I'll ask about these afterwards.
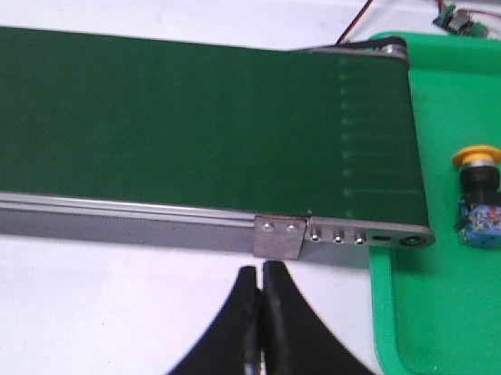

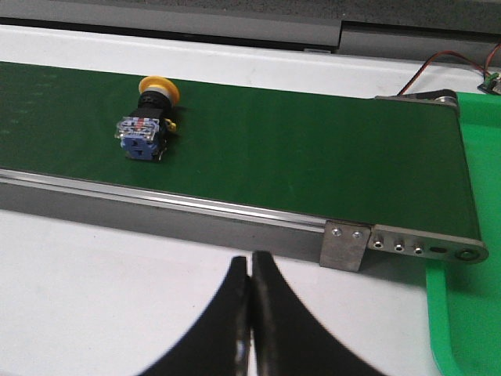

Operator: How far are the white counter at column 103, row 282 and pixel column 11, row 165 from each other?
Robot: 129 mm
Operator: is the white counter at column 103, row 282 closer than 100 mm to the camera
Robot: no
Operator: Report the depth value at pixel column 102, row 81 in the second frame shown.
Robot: 402 mm
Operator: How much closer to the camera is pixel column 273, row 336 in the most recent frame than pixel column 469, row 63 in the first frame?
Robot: 318 mm
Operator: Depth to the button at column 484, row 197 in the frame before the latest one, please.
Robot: 314 mm
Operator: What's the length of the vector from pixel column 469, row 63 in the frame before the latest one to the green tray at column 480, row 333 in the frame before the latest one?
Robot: 230 mm
